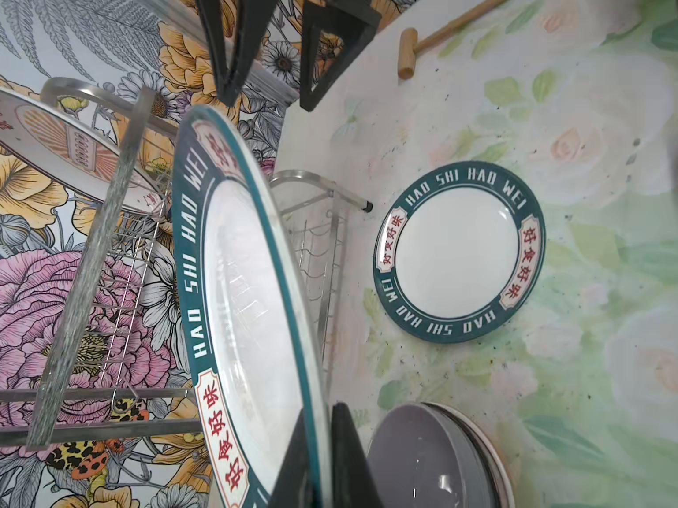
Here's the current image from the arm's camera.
Sweeping your eyes across from the right edge, would the green-rimmed plate at [463, 237] be seen after or before the midpoint?
before
Bucketing x into two bins where bin 0 is the left half, which does the green-rimmed plate at [463, 237] fall in, column 1 or column 0?
column 1
